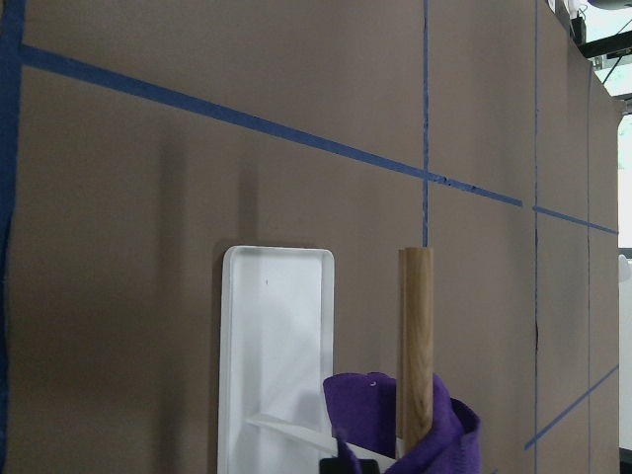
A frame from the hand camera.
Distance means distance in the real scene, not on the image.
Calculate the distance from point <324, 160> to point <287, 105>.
0.057 m.
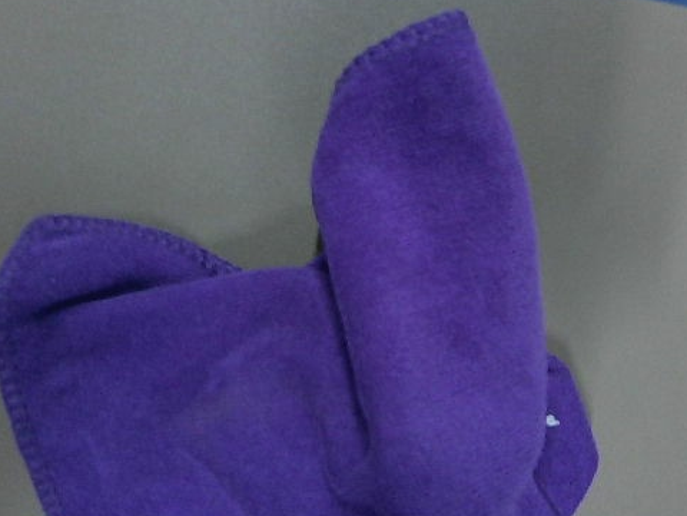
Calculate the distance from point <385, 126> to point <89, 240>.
0.090 m.
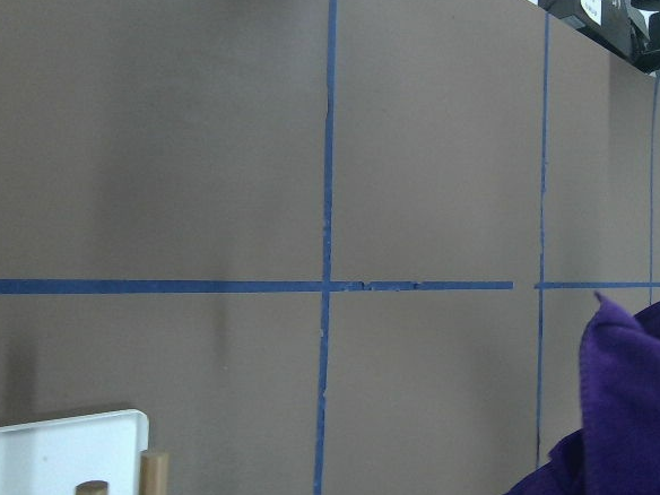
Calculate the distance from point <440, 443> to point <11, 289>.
0.471 m.
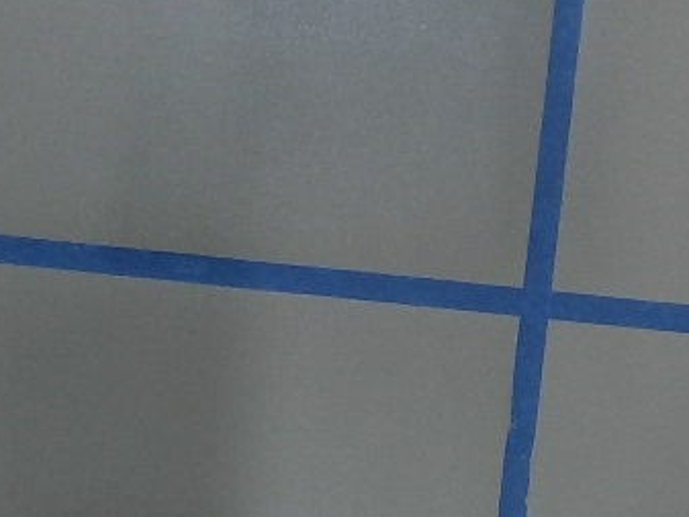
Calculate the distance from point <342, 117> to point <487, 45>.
0.056 m.
